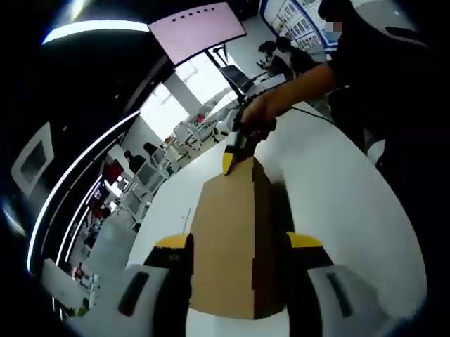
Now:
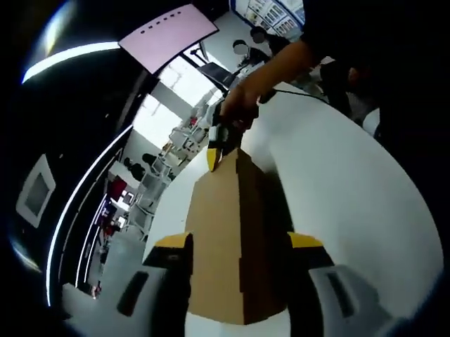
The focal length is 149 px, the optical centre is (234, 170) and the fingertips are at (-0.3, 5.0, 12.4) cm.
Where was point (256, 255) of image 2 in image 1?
[262, 258]
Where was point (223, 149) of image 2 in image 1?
[238, 156]
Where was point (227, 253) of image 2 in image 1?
[238, 255]
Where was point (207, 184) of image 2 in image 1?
[218, 186]
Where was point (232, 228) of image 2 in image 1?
[245, 232]
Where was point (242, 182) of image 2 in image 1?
[257, 191]
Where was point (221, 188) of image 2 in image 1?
[233, 193]
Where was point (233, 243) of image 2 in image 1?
[245, 247]
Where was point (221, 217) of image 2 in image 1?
[234, 221]
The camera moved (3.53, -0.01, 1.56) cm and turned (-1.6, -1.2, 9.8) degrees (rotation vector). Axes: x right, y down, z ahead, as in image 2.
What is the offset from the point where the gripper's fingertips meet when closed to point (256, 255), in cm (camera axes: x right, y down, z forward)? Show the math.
Same point in image 1: (262, 258)
Lens distortion: too large to triangulate
Depth: about 15.9 cm
Right of the camera: about 2.6 cm
Down from the camera: about 10.5 cm
Offset = (right, down, depth) - fingertips = (2.6, 10.5, 15.9) - (-0.3, 5.0, 12.4) = (2.9, 5.5, 3.5) cm
Between the fingers? no
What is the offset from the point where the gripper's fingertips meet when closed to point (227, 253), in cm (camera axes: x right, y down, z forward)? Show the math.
Same point in image 1: (238, 255)
Lens distortion: too large to triangulate
Depth: about 16.0 cm
Right of the camera: about -0.9 cm
Down from the camera: about 10.0 cm
Offset = (right, down, depth) - fingertips = (-0.9, 10.0, 16.0) - (-0.3, 5.0, 12.4) = (-0.6, 5.0, 3.6) cm
Between the fingers? no
